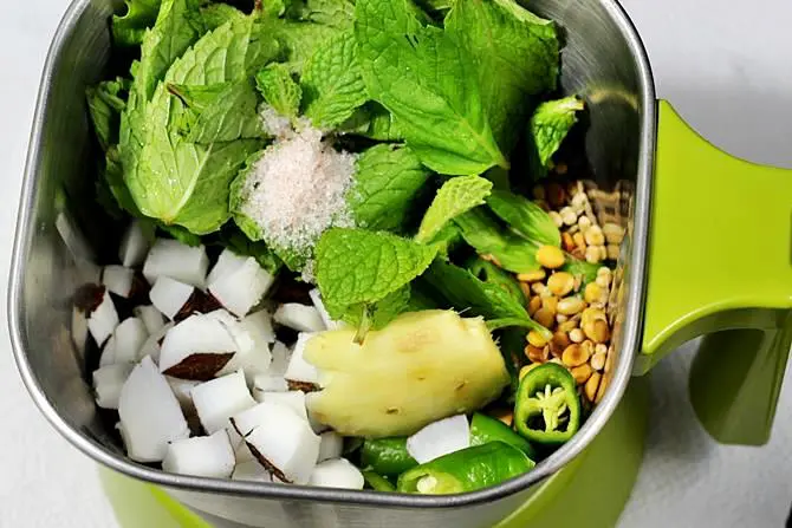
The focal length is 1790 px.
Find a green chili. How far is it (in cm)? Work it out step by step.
Pixel: (466, 470)
Edges: (397, 486), (530, 458)
Apparent size = √((530 − 397)² + (486 − 458)²) = 136 px
Real size ≈ 2.4 cm
Distance = focal length × real size ÷ apparent size = 1790 × 2.4 ÷ 136 = 31.6 cm
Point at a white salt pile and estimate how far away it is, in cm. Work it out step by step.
Pixel: (298, 188)
Edges: (304, 123), (309, 273)
Apparent size = √((309 − 304)² + (273 − 123)²) = 150 px
Real size ≈ 2.8 cm
Distance = focal length × real size ÷ apparent size = 1790 × 2.8 ÷ 150 = 33.4 cm
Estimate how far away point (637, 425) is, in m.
0.37
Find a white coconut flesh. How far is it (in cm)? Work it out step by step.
Pixel: (149, 414)
Edges: (143, 358), (154, 461)
Apparent size = √((154 − 143)² + (461 − 358)²) = 104 px
Real size ≈ 1.9 cm
Distance = focal length × real size ÷ apparent size = 1790 × 1.9 ÷ 104 = 32.7 cm
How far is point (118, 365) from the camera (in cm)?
34.1
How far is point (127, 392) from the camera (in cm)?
33.4
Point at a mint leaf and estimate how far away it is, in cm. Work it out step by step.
Pixel: (183, 161)
Edges: (167, 222), (240, 19)
Apparent size = √((240 − 167)² + (222 − 19)²) = 216 px
Real size ≈ 4.0 cm
Distance = focal length × real size ÷ apparent size = 1790 × 4.0 ÷ 216 = 33.1 cm
